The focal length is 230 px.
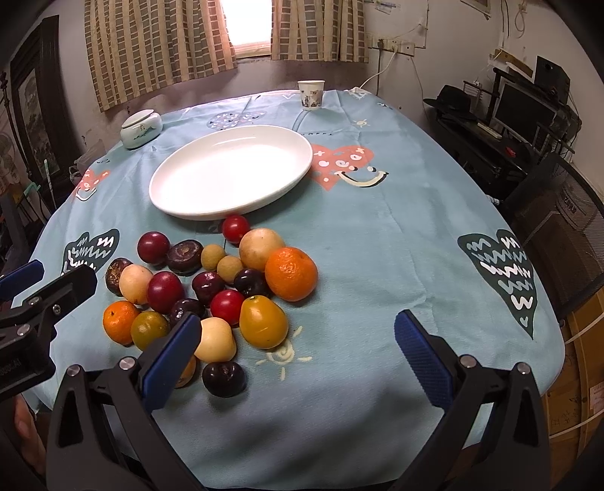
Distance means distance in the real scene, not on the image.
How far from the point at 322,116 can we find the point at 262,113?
16.9cm

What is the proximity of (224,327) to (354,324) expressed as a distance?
108mm

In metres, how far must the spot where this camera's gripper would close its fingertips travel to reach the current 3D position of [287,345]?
0.067

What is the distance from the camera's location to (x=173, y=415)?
5.16 inches

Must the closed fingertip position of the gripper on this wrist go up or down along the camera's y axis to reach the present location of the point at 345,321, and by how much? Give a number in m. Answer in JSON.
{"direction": "down", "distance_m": 0.028}

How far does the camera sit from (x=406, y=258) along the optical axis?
0.227 m

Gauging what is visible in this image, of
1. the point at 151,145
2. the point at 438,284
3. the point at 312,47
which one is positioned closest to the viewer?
the point at 438,284

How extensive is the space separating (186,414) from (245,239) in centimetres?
17.2

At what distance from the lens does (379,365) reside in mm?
159

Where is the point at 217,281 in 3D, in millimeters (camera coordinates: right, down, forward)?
(-75, 32, 201)

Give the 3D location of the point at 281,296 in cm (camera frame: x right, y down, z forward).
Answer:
(-1.4, 4.1, 19.2)

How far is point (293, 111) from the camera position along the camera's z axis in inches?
21.27

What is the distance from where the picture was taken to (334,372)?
0.160m

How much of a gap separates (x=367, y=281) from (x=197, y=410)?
0.628 feet

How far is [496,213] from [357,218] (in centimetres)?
24.2

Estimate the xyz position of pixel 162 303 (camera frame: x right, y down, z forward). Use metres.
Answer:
(-0.124, 0.051, 0.180)

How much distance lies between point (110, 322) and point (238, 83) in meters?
1.272

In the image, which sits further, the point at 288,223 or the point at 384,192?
the point at 384,192

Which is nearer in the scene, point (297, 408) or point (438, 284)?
point (297, 408)

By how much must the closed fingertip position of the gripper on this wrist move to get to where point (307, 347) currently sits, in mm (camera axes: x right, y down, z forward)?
(6, 45, 48)

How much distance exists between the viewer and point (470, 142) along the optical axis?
2.538 feet

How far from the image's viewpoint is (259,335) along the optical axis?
16.1 cm

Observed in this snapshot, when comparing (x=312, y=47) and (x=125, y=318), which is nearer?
(x=125, y=318)

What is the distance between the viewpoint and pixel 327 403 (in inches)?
5.64

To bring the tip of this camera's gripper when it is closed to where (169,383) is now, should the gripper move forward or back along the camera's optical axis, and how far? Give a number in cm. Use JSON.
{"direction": "back", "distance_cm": 6.0}

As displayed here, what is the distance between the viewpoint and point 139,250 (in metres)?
0.217

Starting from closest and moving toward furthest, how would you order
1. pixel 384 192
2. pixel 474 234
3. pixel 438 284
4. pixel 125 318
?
pixel 125 318
pixel 438 284
pixel 474 234
pixel 384 192
